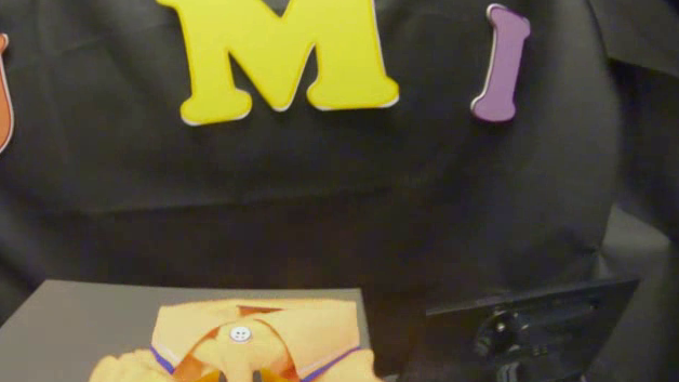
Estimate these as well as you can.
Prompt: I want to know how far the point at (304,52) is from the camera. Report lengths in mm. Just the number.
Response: 503

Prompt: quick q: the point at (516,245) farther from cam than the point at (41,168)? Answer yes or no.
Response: Yes

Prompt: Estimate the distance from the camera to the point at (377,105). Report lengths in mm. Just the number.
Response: 580

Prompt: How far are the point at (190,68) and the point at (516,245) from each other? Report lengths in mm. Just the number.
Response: 865

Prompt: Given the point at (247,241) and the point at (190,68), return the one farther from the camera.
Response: point at (247,241)

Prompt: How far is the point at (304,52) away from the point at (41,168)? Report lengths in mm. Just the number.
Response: 527

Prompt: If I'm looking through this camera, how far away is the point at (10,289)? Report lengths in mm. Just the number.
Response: 536

